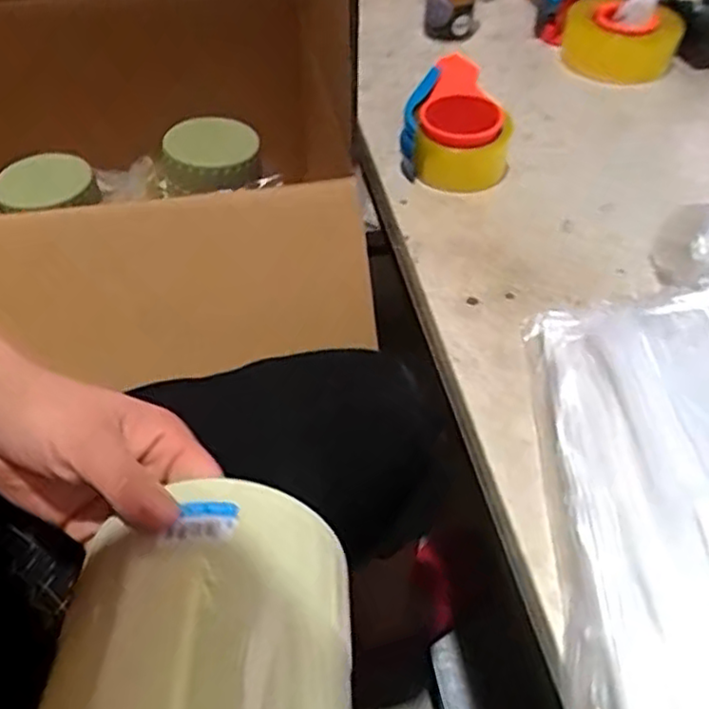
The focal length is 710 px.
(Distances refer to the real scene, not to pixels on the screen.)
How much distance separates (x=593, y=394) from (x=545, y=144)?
36.3cm

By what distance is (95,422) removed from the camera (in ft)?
1.09

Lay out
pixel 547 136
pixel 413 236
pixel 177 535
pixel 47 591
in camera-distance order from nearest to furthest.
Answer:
pixel 177 535
pixel 47 591
pixel 413 236
pixel 547 136

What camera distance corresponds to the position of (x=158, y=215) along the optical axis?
0.84 meters

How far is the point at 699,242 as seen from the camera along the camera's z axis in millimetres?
545

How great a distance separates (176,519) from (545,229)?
46.6cm

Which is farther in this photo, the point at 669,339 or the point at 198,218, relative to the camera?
the point at 198,218

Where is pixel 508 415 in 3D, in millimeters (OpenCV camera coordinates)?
(109, 43, 501)

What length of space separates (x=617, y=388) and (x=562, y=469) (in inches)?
2.61

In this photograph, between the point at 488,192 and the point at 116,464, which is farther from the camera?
the point at 488,192

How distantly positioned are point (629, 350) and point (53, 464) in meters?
0.36

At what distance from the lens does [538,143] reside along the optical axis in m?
0.74

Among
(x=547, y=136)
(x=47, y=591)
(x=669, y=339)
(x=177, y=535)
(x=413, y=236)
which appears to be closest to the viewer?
(x=177, y=535)

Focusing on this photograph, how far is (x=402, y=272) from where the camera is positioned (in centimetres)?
62.6

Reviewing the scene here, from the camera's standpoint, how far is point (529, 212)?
27.68 inches

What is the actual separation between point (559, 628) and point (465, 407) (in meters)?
0.17

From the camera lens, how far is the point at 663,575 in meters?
0.38

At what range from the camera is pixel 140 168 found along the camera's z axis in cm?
76.1

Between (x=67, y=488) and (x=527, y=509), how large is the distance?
10.72 inches

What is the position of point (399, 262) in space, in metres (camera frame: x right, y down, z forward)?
(0.040, -0.082, 0.633)

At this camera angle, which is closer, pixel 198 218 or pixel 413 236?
pixel 413 236

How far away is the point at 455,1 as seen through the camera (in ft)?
2.88

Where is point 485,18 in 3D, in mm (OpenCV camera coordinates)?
(202, -519, 1093)
